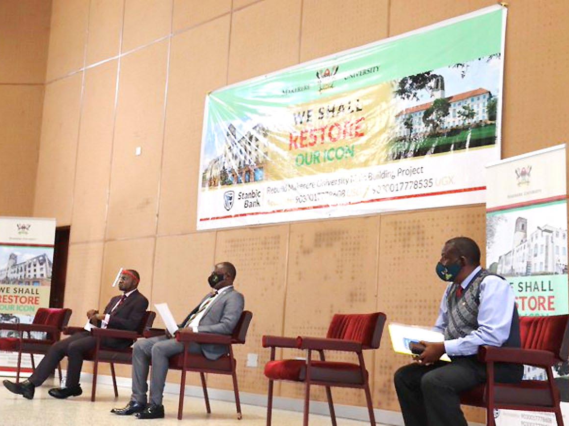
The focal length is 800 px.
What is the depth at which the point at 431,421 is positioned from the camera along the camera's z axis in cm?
352

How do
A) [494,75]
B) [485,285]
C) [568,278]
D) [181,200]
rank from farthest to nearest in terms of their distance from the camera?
[181,200] → [494,75] → [568,278] → [485,285]

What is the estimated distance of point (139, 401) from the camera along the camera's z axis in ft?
18.9

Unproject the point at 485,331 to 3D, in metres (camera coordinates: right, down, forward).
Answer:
(0.88, 0.52, 3.52)

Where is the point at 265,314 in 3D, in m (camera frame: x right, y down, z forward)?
(-0.17, 0.93, 7.33)

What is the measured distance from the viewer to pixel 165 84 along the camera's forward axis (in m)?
9.21

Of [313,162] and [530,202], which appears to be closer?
[530,202]

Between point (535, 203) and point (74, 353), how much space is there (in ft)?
13.0

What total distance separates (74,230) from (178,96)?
272 cm

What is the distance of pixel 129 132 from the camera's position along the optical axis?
9.69 m

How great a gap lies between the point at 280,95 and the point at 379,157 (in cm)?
153

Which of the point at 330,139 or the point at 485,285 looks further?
the point at 330,139

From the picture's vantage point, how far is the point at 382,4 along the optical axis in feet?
21.9

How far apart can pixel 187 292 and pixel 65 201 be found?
132 inches

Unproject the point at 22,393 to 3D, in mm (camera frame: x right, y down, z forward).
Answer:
(-2120, 1467, 6447)

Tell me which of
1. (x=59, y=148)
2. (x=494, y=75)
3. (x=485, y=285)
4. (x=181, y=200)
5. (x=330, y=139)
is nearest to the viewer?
(x=485, y=285)

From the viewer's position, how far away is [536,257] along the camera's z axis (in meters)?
4.60

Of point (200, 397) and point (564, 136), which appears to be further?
point (200, 397)

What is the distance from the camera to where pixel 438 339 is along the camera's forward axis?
377cm

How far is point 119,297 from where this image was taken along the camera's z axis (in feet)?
23.9

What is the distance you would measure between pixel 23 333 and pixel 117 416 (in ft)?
10.8

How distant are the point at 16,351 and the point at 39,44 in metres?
5.73

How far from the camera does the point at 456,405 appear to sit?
3.48 meters
